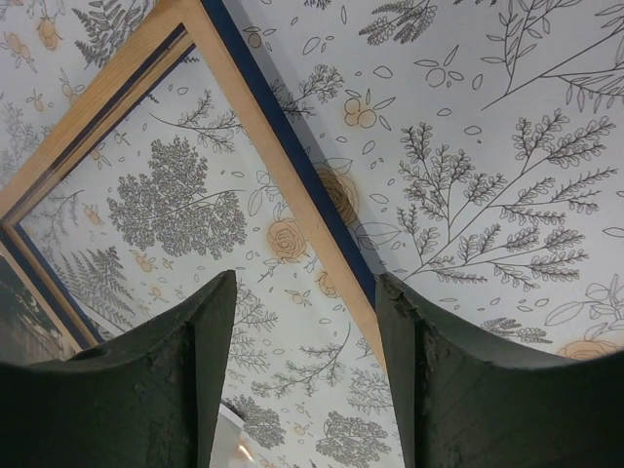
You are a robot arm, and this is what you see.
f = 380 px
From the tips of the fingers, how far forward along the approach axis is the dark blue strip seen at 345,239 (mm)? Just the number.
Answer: 54
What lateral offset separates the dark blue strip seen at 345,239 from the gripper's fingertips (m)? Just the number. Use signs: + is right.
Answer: 0.023
